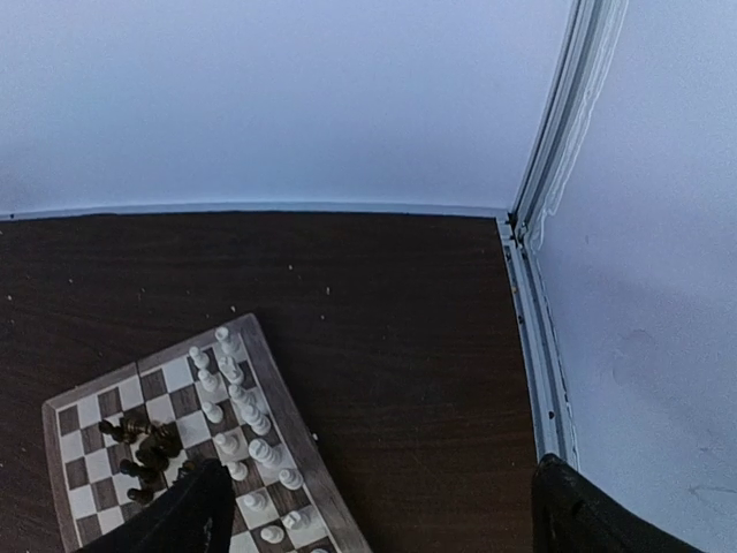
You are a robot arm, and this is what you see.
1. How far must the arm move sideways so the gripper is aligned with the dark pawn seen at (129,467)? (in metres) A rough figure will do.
left: 0.22 metres
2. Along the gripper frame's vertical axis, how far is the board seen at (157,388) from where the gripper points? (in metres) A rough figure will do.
down: 0.16 metres
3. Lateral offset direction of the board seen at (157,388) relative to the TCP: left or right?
left
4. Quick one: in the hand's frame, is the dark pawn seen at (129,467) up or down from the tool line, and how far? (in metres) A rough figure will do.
down: 0.18 metres
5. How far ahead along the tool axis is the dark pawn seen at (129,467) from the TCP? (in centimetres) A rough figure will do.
about 12 centimetres
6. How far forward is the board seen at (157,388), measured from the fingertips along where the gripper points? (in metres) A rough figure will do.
about 0.20 metres
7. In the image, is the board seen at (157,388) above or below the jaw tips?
above
